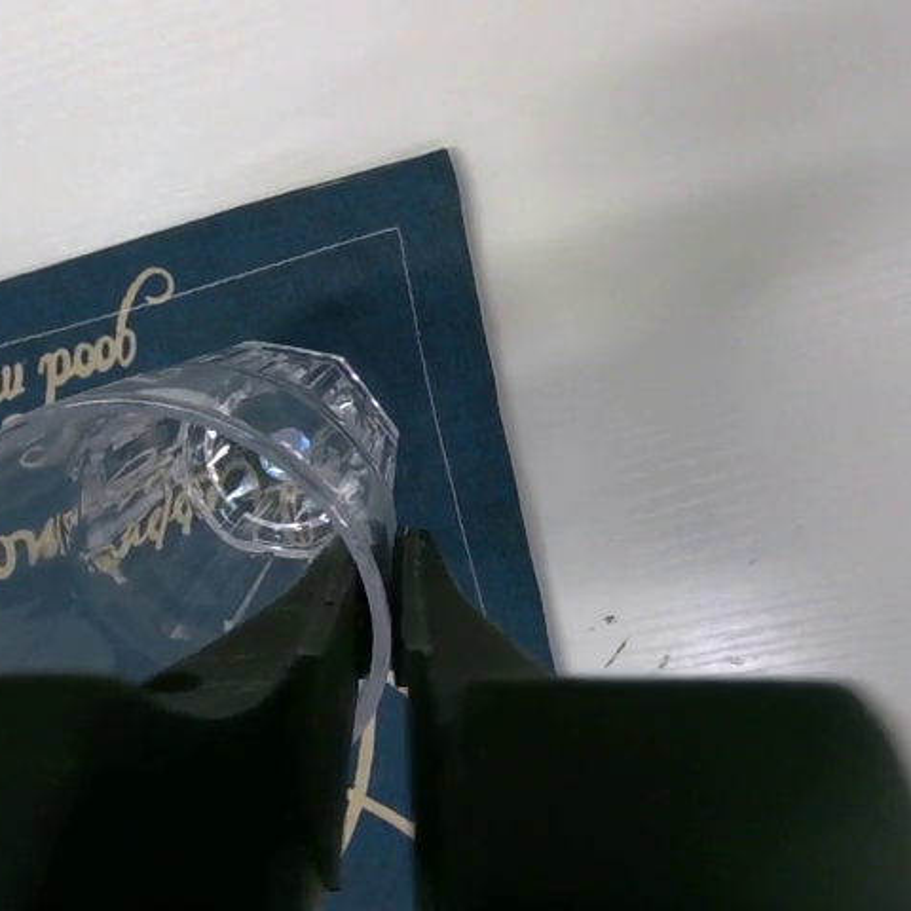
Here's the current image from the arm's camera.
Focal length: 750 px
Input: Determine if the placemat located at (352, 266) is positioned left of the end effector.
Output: Yes
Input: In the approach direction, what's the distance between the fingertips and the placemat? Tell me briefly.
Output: Approx. 9.9 cm.
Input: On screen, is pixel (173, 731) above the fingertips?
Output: No.
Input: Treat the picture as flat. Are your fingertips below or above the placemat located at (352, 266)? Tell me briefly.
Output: The fingertips appear below the placemat located at (352, 266) in the picture.
